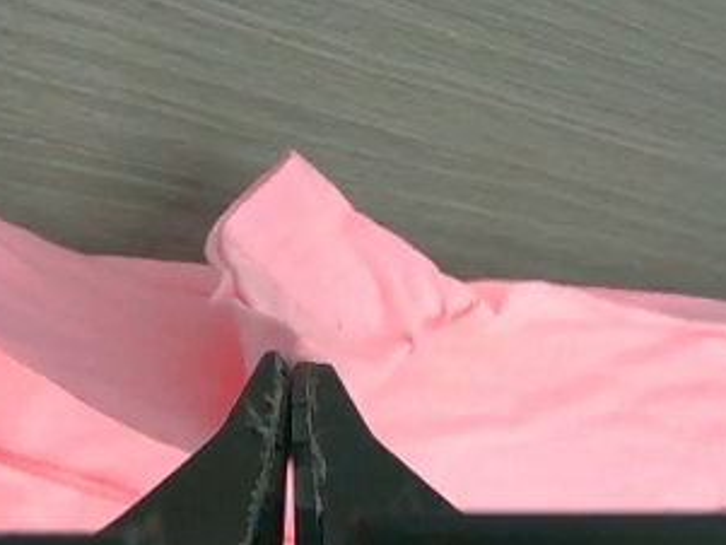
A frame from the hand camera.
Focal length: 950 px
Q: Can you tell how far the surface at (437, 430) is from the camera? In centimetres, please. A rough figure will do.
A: It's about 36 cm away.
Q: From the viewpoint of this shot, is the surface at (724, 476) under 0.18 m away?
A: Nope
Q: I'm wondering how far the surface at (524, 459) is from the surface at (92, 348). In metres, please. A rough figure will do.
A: Straight line: 0.18 m.
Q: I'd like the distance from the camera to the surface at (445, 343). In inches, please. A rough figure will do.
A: It's roughly 14 in from the lens.
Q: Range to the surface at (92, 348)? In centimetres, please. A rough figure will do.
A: It's 28 cm away.
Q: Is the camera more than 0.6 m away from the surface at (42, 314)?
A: Nope
